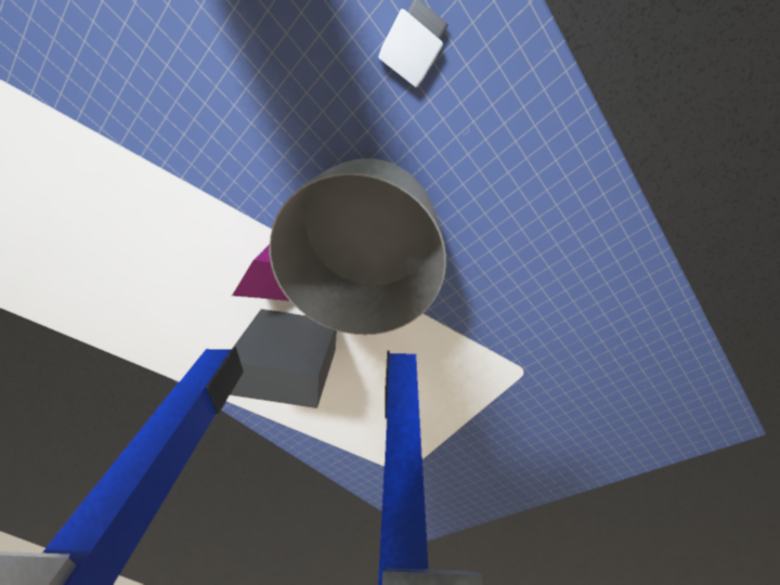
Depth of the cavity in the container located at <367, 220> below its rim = 0.07 metres
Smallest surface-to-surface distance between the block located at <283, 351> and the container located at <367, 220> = 0.05 metres
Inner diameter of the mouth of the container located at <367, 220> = 0.12 metres
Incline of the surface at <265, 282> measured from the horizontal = 40 degrees
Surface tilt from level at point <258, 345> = 90 degrees
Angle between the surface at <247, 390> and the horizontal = 0 degrees
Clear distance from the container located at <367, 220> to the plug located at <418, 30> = 0.05 metres
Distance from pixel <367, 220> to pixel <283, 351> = 0.14 metres
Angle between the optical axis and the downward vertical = 31 degrees
